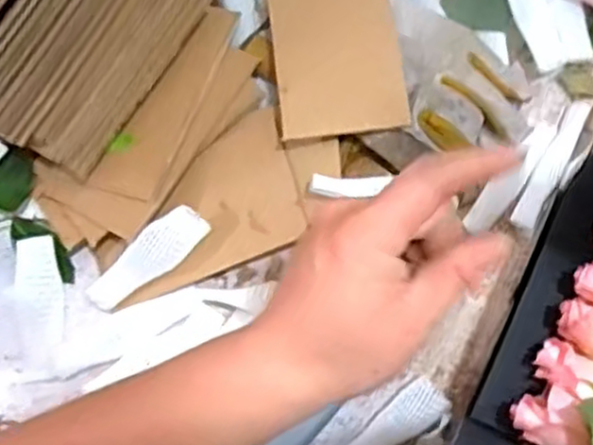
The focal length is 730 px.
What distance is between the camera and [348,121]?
0.46m

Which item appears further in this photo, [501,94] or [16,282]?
[16,282]

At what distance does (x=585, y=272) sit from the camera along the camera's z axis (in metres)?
0.36

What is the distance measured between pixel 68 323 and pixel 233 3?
230mm

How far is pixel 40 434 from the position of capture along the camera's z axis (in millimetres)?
307

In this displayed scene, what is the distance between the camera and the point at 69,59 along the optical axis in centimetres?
49.2

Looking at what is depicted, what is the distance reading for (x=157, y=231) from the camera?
469 millimetres

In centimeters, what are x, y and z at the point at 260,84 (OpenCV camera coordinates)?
(-2.1, -9.2, 49.4)

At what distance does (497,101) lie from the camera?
17.60 inches

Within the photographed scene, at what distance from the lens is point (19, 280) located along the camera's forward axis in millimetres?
505

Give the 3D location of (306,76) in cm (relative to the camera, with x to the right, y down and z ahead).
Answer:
(0.9, -9.3, 46.4)

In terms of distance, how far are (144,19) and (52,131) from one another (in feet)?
0.30

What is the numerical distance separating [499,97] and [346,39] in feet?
0.35

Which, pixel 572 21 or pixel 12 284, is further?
pixel 12 284

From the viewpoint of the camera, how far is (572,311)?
360mm

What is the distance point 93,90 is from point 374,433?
274 millimetres

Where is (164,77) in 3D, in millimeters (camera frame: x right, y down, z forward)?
(-80, -95, 494)

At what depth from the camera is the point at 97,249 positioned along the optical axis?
0.51m

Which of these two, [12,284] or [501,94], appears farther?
[12,284]

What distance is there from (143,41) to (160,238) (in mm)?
130

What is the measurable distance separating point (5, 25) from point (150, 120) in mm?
106
